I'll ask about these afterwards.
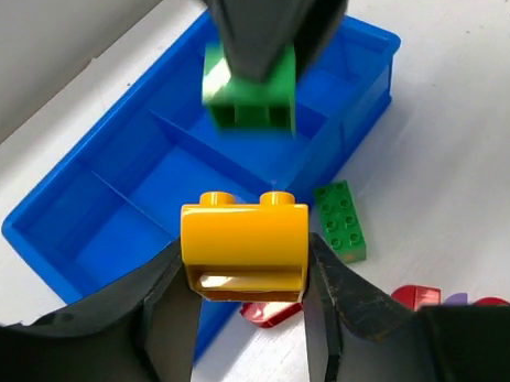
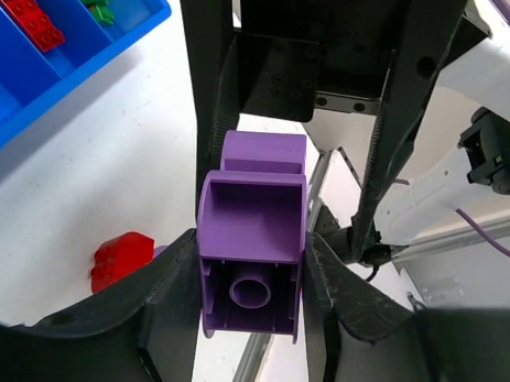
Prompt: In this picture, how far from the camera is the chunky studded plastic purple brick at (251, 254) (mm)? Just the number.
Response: 129

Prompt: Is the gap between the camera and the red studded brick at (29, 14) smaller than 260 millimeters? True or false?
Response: False

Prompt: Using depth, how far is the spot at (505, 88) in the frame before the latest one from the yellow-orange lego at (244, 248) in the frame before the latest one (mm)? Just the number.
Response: 426

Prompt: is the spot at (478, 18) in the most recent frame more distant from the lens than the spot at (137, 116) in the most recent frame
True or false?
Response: False

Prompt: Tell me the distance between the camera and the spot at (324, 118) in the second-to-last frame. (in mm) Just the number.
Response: 398

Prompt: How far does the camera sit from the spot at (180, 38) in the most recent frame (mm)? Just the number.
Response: 621

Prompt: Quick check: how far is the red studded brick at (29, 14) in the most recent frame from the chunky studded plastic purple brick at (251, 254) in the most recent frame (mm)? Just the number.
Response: 374

